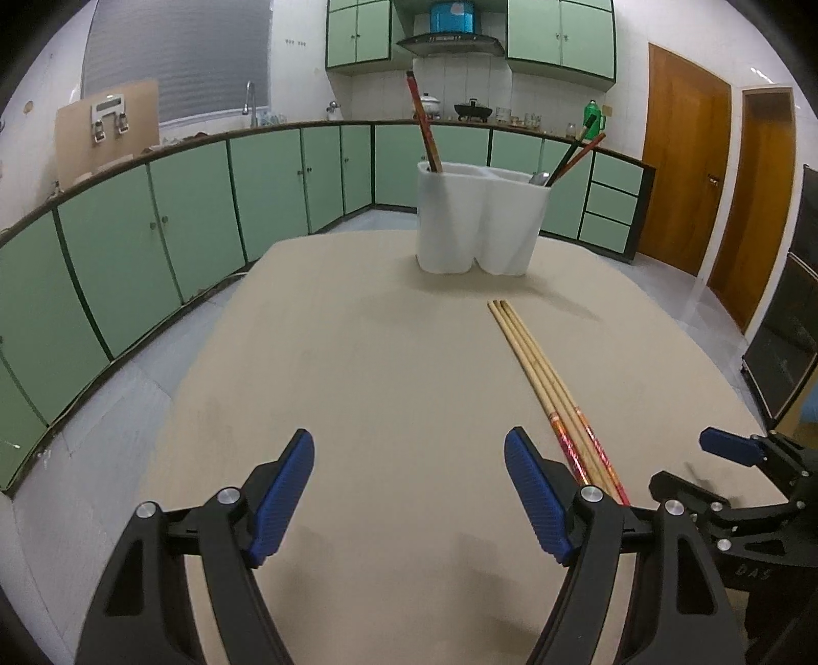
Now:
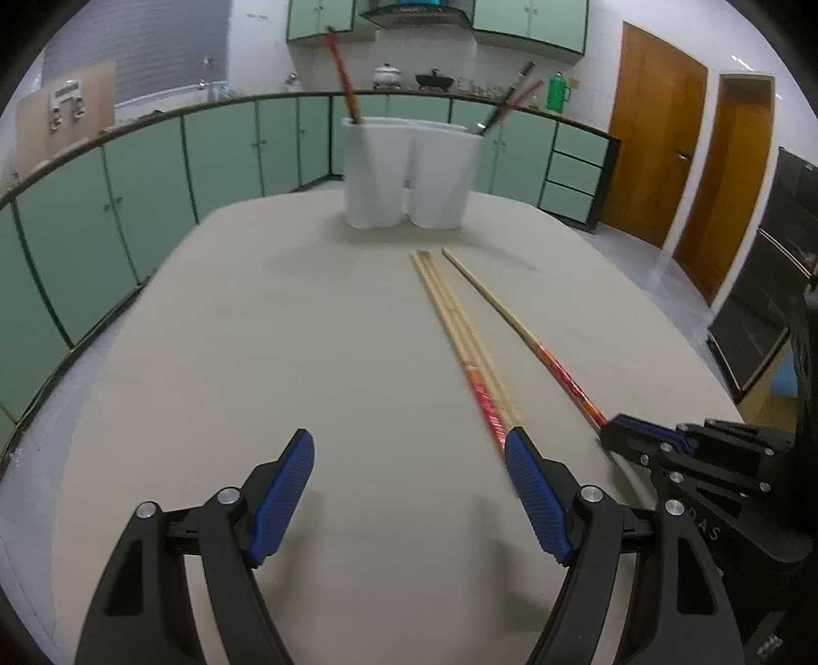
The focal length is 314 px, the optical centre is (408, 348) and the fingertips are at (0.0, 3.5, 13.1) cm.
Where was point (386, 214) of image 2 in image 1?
[459, 260]
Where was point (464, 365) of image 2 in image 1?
[550, 416]
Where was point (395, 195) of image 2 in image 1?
[468, 242]
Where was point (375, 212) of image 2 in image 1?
[449, 258]
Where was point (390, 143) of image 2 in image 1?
[466, 192]
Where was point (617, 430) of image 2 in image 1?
[667, 481]
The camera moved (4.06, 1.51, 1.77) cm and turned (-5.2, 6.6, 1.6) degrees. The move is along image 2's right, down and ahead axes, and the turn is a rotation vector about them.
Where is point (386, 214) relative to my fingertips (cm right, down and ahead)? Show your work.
Match in image 1: (459, 260)
Lens distortion: too large to triangulate
Estimated depth ≈ 32.6 cm
Right of the camera ≈ -2.4 cm
Down from the camera ≈ -14.9 cm
Offset = (right, down, depth) - fingertips = (-2.4, -14.9, 32.6) - (0.0, 3.5, 13.1) = (-2.4, -18.4, 19.5) cm
Between the fingers? no
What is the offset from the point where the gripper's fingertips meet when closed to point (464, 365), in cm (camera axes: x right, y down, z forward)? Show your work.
Match in image 1: (550, 416)
Lens distortion: too large to triangulate
Estimated depth ≈ 19.6 cm
Right of the camera = (x - centre x) × depth / focal length = (464 - 408) × 19.6 / 314 = 3.5 cm
Down from the camera = (y - centre y) × depth / focal length = (365 - 348) × 19.6 / 314 = 1.1 cm
Offset = (right, down, depth) - fingertips = (3.5, 1.1, 19.6) - (0.0, 3.5, 13.1) = (3.5, -2.4, 6.5) cm
Between the fingers? no
